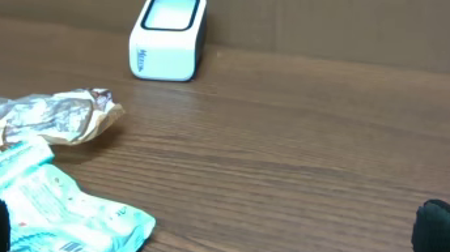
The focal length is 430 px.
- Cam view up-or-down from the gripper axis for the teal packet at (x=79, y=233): down
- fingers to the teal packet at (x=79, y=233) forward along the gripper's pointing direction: 0.148 metres
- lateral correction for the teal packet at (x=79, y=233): left
